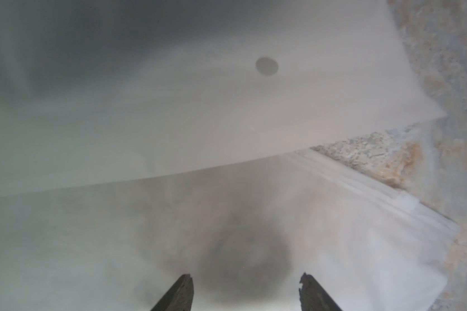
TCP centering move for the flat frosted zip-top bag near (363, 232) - Right: 6.4 centimeters, up: 1.5 centimeters
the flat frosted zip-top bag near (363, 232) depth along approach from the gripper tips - 1.7 centimeters
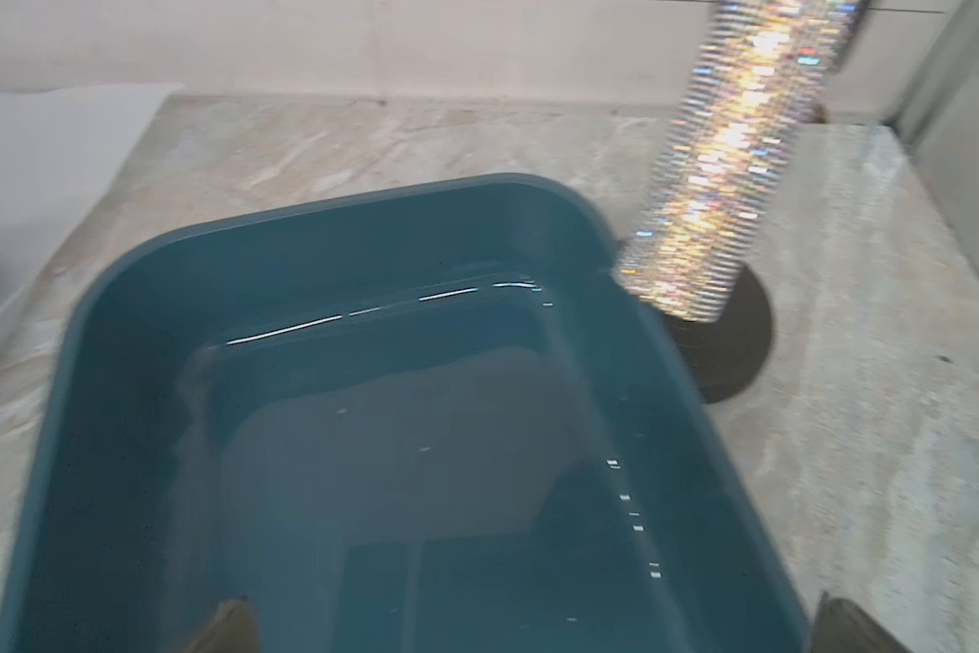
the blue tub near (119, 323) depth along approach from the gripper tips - 16.6 centimeters
